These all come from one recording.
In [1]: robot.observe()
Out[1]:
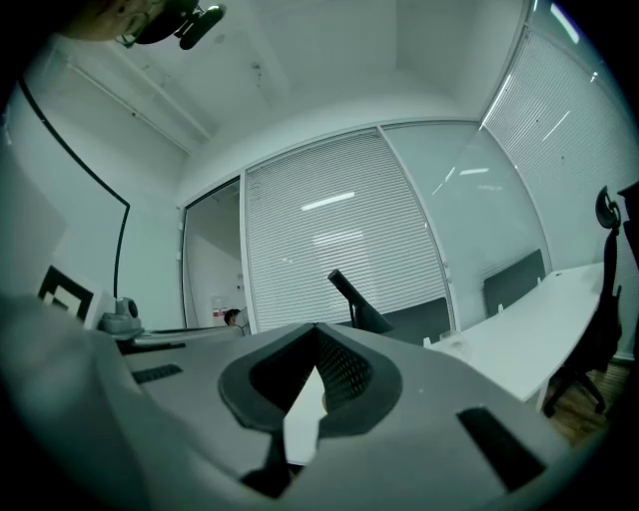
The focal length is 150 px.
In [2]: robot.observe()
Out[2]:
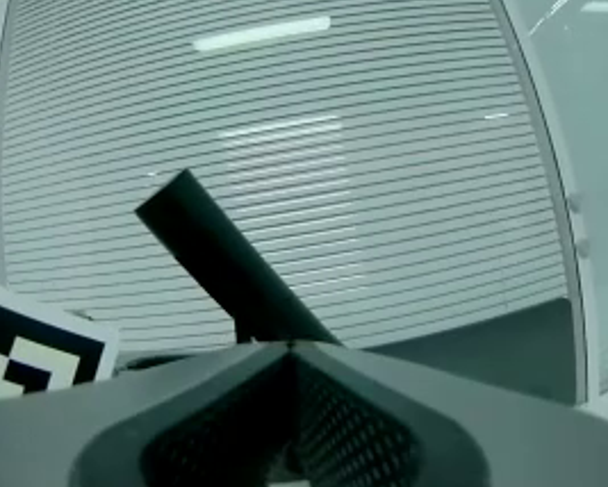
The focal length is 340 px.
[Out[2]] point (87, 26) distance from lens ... 62.3 centimetres.
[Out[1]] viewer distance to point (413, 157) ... 87.8 centimetres.
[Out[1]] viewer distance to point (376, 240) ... 86.3 centimetres.
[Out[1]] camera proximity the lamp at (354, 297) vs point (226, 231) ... The lamp at (354, 297).
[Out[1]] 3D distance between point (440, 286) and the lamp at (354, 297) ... 63.6 centimetres.
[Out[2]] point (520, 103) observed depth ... 59.4 centimetres.
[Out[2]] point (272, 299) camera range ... 23.0 centimetres.
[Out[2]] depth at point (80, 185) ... 63.4 centimetres.
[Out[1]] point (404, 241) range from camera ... 82.1 centimetres.
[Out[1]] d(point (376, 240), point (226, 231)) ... 194.3 centimetres.
